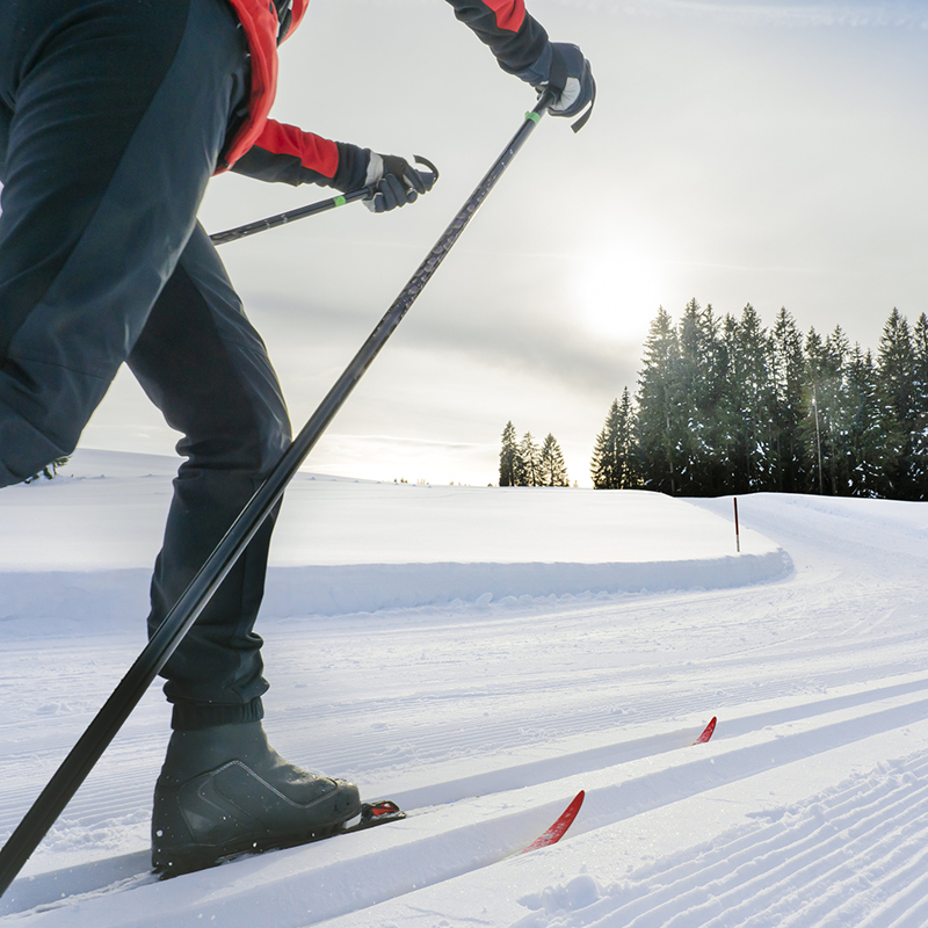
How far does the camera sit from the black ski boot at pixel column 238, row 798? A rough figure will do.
104 cm
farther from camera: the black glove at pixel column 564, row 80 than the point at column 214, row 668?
yes
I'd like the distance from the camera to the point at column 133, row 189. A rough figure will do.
78 cm
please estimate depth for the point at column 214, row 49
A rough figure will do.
83 cm
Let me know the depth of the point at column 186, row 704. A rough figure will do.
106 cm
